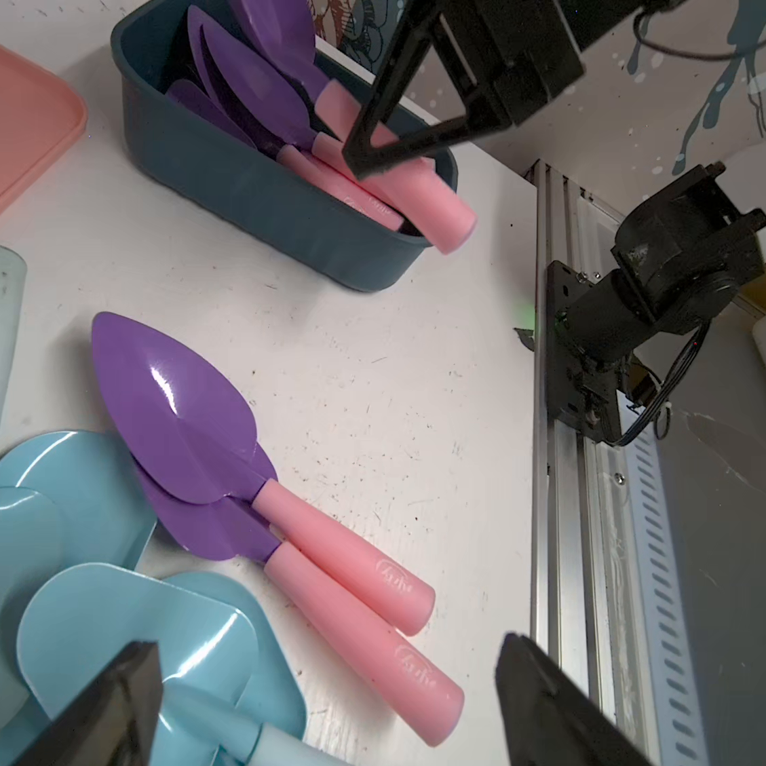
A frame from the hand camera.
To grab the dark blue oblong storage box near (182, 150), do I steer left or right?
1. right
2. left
2.
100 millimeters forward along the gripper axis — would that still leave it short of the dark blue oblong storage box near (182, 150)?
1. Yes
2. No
1.
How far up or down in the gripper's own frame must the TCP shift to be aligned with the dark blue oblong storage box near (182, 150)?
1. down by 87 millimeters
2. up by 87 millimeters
2.
